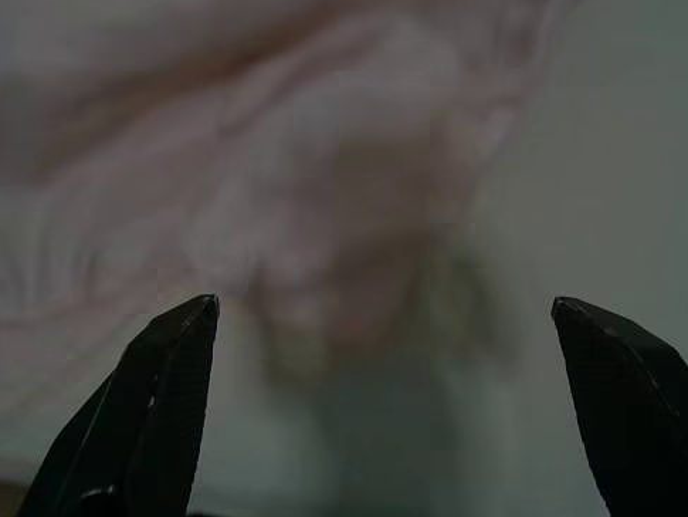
<question>Pixel (180,313) is how far from the camera?</question>
<answer>approximately 10.1 centimeters</answer>
<question>Pixel (586,409) is how far from the camera?</question>
<answer>approximately 9.9 centimeters</answer>
<question>Pixel (295,368) is how far from the camera?</question>
<answer>approximately 18.4 centimeters</answer>
